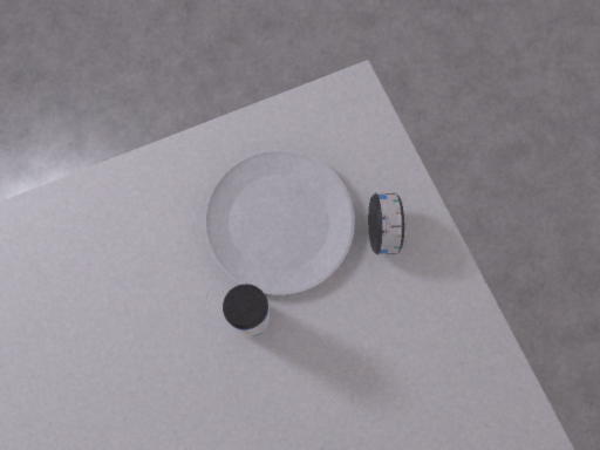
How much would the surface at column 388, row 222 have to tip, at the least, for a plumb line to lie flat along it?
approximately 78 degrees
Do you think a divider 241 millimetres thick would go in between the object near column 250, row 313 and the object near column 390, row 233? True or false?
false
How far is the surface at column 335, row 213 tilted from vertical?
approximately 68 degrees
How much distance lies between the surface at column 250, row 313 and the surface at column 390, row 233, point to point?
approximately 216 millimetres
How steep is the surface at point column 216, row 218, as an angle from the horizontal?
approximately 25 degrees
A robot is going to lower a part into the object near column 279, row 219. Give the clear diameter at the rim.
approximately 205 millimetres
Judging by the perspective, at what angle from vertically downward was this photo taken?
approximately 15 degrees
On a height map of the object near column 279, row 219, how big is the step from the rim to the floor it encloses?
approximately 15 millimetres
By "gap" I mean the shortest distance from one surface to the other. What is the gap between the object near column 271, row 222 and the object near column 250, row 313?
approximately 8 millimetres
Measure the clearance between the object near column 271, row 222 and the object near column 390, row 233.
approximately 21 millimetres
